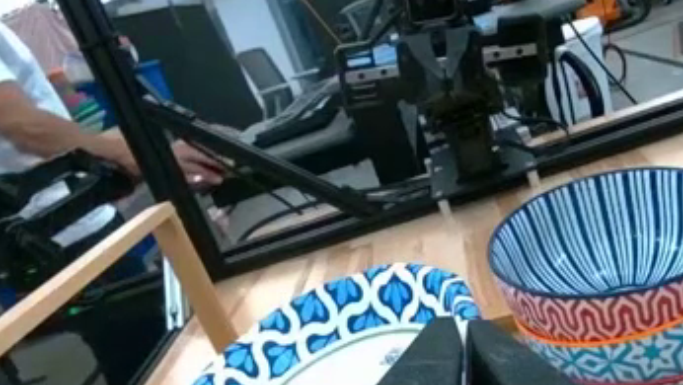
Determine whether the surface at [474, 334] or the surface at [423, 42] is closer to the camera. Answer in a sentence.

The surface at [474, 334] is the nearer one.

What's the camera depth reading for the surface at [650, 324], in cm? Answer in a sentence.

The surface at [650, 324] sits about 25.2 cm away.

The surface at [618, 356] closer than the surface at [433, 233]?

yep

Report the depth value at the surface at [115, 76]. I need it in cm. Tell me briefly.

Somewhere near 76.8 cm.

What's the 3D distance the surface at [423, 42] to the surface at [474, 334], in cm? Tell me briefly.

50.1 cm

